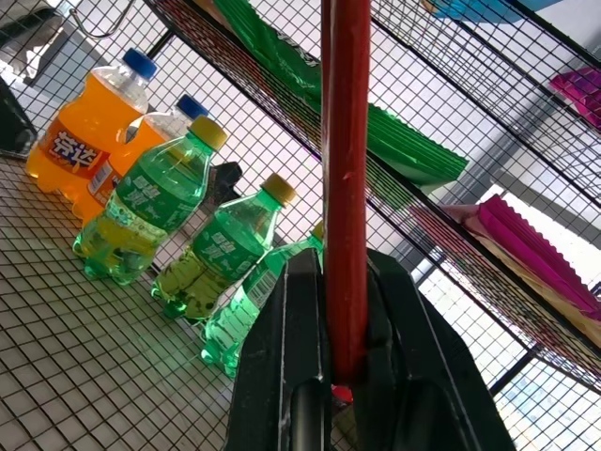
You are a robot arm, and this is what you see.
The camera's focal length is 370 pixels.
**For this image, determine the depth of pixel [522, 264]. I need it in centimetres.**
15.5 cm

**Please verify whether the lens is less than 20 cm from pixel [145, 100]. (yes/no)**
no

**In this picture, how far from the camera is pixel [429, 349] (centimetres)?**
6.3 cm

